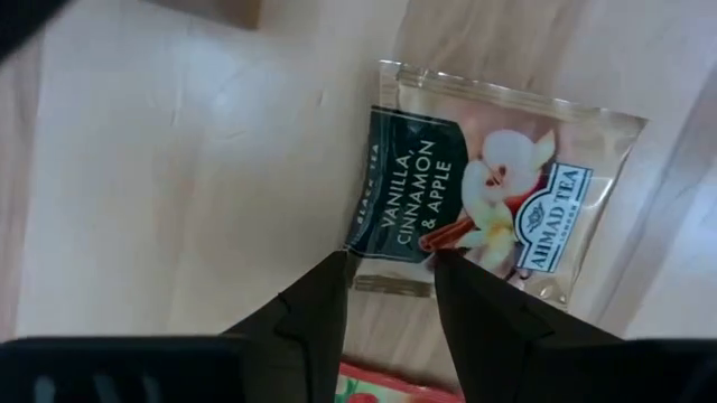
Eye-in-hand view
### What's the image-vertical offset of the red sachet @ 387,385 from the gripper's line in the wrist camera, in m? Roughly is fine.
0.04 m down

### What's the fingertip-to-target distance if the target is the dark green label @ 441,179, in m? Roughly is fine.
around 0.03 m

